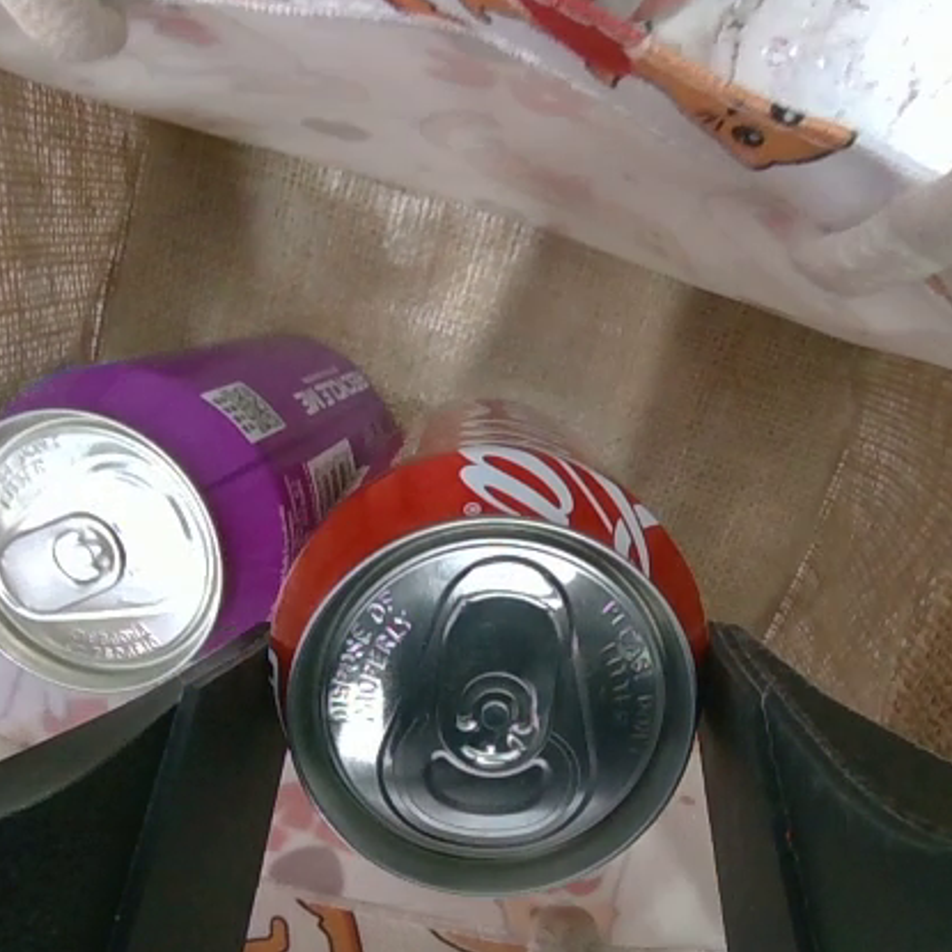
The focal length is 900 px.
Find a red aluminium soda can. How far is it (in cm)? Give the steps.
Pixel: (492, 634)
Endpoints: (332, 825), (648, 509)
Size in pixels = √((648 − 332)² + (825 − 509)²) = 447 px
Physical size ≈ 6.3 cm
Depth = focal length × physical size ÷ size in pixels = 900 × 6.3 ÷ 447 = 12.7 cm
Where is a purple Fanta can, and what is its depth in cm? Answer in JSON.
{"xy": [125, 521], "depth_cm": 16.2}
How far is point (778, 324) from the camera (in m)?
0.253
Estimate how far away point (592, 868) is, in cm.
12.9
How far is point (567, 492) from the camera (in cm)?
12.4
